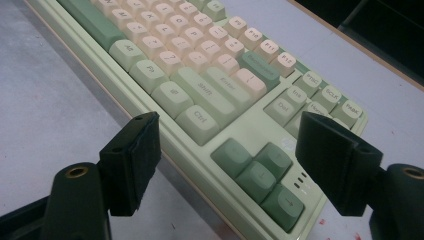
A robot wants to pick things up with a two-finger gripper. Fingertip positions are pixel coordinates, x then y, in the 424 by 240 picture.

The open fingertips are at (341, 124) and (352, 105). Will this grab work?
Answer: Yes

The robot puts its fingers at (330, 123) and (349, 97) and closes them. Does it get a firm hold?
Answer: Yes

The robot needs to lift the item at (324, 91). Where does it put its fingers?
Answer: [[314, 116], [338, 85]]

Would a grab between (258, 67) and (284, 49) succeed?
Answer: Yes

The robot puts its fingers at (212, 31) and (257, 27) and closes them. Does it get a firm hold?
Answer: Yes

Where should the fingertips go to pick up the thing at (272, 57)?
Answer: [[234, 49], [266, 35]]

